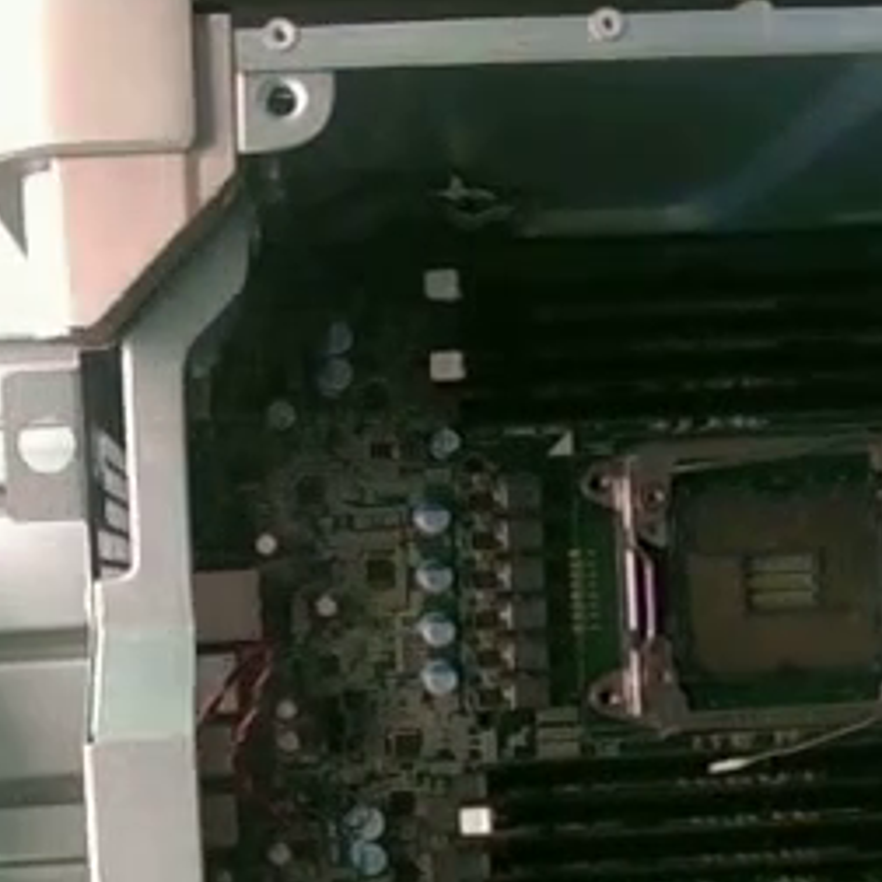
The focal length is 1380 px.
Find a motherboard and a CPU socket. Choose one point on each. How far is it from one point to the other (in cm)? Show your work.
Motherboard: pixel (747, 649), depth ~ 36.1 cm
CPU socket: pixel (771, 558), depth ~ 36.0 cm
Difference across the image ~ 2.5 cm
Depth difference = 36.1 - 36.0 = 0.1 cm
Total distance = sqrt(difference across the image**2 + depth difference**2) = sqrt(2.5**2 + 0.1**2) = 2.5 cm
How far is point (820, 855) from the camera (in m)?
0.362
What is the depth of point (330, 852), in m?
0.361
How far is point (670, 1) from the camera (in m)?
0.209
